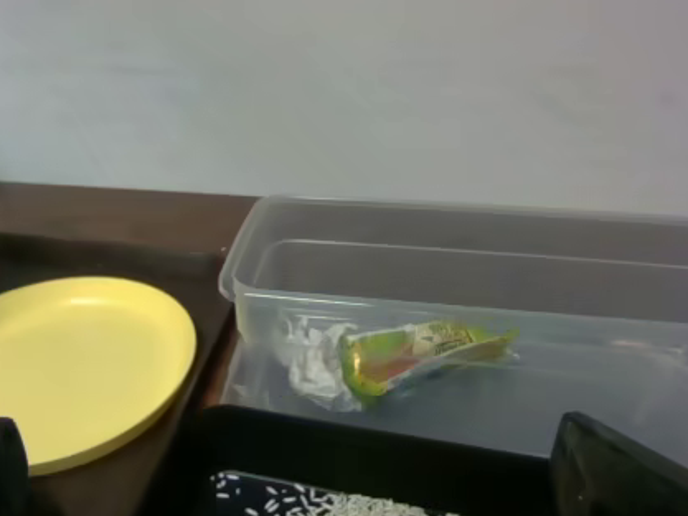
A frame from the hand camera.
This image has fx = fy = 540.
### From this vantage point, how far off is the spot at 40,281 (cm)? Digits only.
43.1

### How far back from the lens is the spot at 223,134 (cm)? Digits only.
58.1

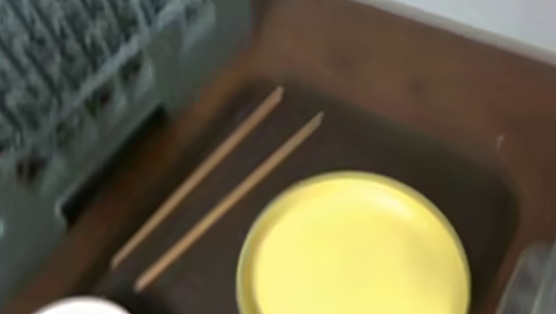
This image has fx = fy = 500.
### From this vantage point, how far off is the spot at 428,255 (cm)? Digits only.
41.6

### How far back from the lens is the spot at 258,126 (cm)? Digits only.
51.9

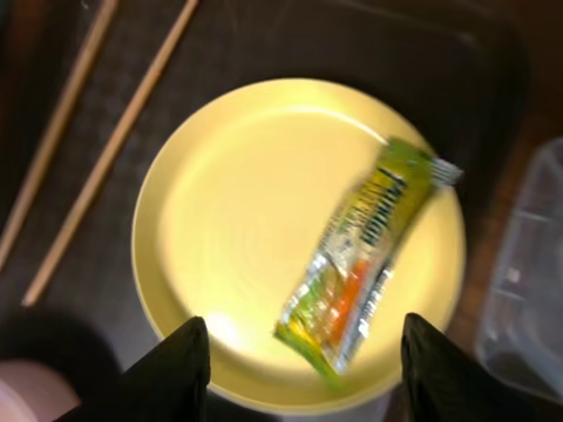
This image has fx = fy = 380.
### From this vantage point, how far off is the spot at 313,192 (cm)? Digits only.
22.9

### How far back from the lens is the spot at 311,363 (cm)? Digits only.
22.5

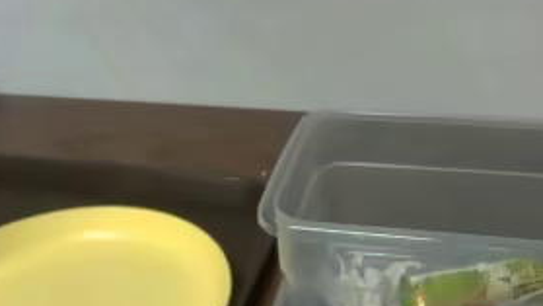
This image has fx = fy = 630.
### From this vantage point, how far off is the spot at 540,104 (cm)? Digits only.
55.9

### How far back from the lens is the spot at 522,82 (cm)? Digits only.
55.5

